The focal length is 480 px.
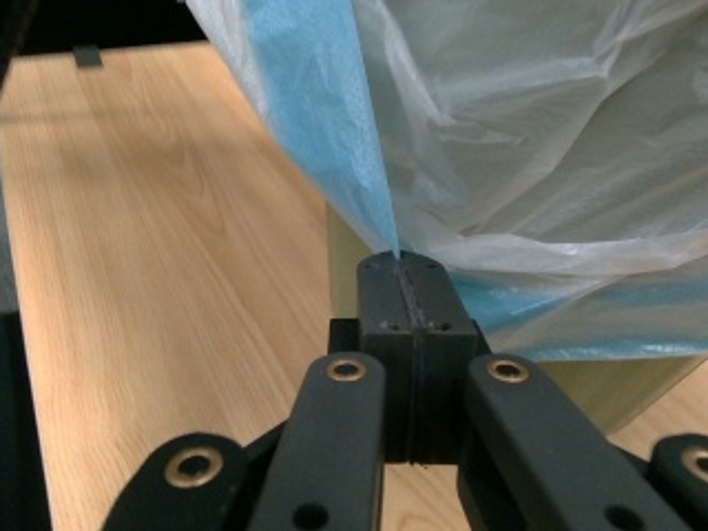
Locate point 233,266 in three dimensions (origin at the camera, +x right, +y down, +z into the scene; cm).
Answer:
(-6.1, 0.1, 24.6)

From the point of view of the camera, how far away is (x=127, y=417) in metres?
0.180

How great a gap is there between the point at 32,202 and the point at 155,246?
0.086 meters

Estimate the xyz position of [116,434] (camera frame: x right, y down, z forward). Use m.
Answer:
(-0.087, 0.062, 0.175)

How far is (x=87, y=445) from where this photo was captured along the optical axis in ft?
0.559

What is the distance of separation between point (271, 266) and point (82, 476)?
12.2 cm

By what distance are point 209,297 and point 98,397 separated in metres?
0.064

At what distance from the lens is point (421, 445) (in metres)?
0.084

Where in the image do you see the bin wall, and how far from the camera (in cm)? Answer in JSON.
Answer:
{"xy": [618, 388], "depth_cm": 17.3}

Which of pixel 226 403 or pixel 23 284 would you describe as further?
pixel 23 284

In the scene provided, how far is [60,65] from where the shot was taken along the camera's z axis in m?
0.419

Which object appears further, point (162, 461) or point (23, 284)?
point (23, 284)

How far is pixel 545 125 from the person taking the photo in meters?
0.091

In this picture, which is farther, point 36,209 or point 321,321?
point 36,209

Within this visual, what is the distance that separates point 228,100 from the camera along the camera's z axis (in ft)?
1.285

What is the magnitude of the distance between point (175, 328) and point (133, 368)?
0.96 inches

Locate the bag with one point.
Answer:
(330, 109)

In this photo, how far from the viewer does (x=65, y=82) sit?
15.43 inches

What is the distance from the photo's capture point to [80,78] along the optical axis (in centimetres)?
40.1
